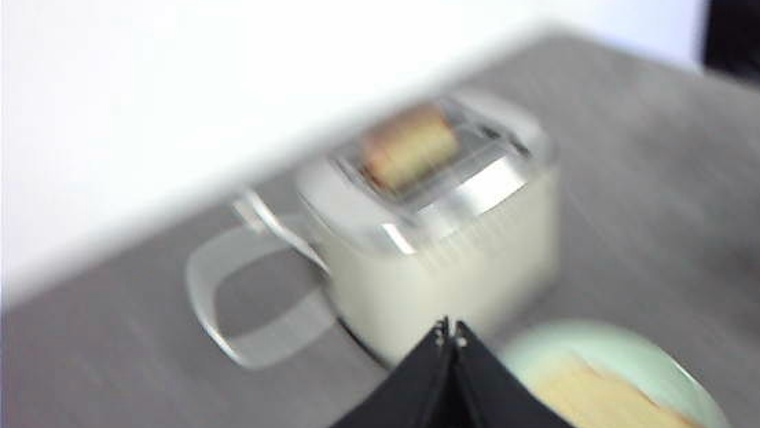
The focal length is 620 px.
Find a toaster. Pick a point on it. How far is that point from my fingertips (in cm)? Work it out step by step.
Where the fingertips would meet: pixel (449, 341), depth ≈ 13.3 cm
Toaster: pixel (462, 242), depth ≈ 58.0 cm
Ahead = object depth - fingertip depth = 58.0 - 13.3 = 44.7 cm
Right of the fingertips ≈ 1.2 cm
Down from the fingertips ≈ -0.1 cm
Straight-line distance = sqrt(ahead^2 + right^2 + down^2) = sqrt(44.7^2 + 1.2^2 + (-0.1)^2) = 44.7 cm
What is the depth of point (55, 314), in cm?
76.4
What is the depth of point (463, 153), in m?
0.62
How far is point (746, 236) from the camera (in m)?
0.77
